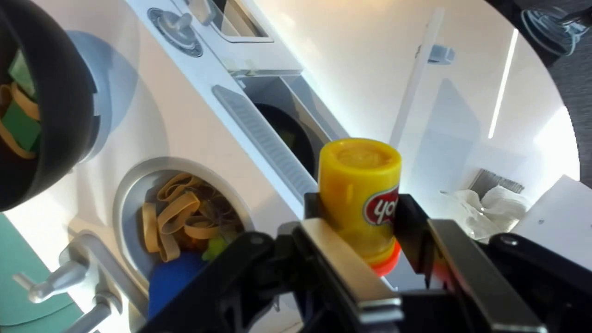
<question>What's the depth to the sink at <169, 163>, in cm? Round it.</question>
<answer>30 centimeters</answer>
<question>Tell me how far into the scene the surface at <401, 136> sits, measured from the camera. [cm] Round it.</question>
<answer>67 centimeters</answer>
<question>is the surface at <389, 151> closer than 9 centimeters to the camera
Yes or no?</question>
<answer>No</answer>
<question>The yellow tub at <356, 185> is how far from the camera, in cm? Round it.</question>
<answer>14 centimeters</answer>
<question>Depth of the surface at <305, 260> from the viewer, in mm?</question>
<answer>107 millimeters</answer>
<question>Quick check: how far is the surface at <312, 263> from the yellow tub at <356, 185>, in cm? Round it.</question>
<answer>5 centimeters</answer>
